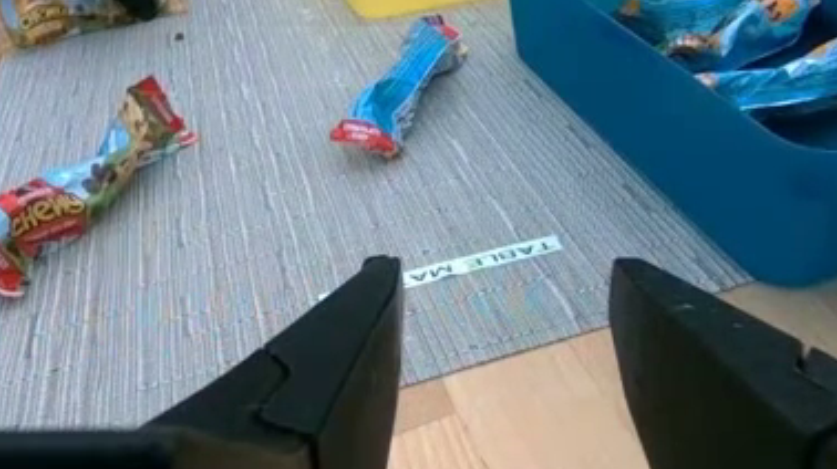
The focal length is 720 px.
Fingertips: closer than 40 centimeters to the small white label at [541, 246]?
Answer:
Yes.
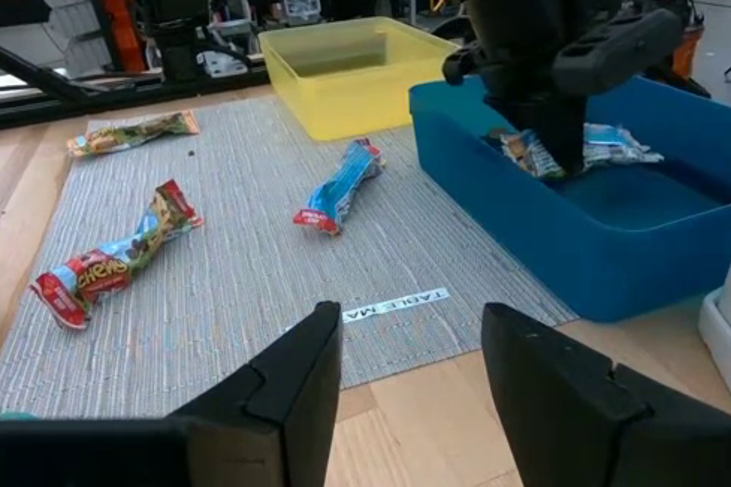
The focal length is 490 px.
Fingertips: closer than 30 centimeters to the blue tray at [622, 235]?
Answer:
Yes.
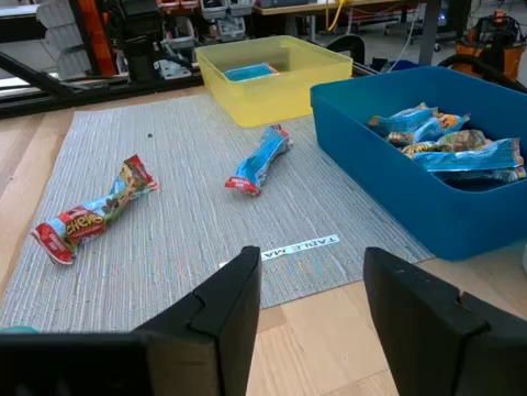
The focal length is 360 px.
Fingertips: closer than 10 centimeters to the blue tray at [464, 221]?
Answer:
No.
